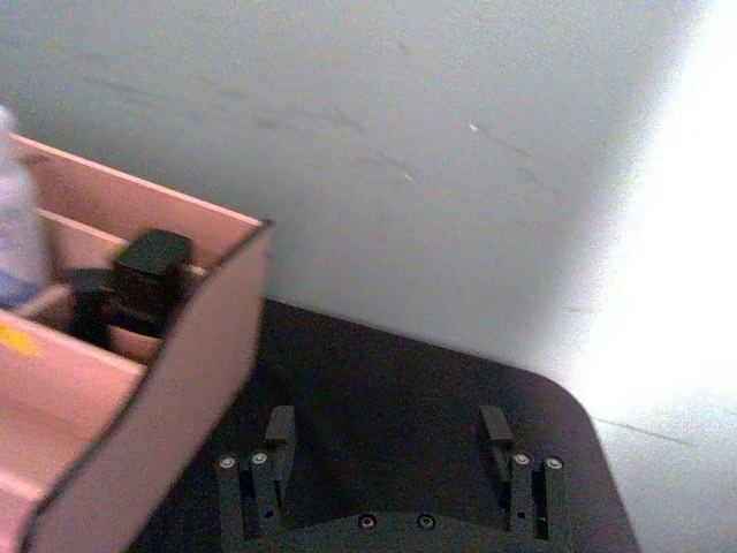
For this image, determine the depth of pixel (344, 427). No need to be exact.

Close to 34 cm.

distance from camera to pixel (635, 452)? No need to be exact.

50 cm from the camera.

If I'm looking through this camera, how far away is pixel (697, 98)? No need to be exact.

Looks like 32 cm.

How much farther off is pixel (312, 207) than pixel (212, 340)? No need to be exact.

I'd say 14 cm.

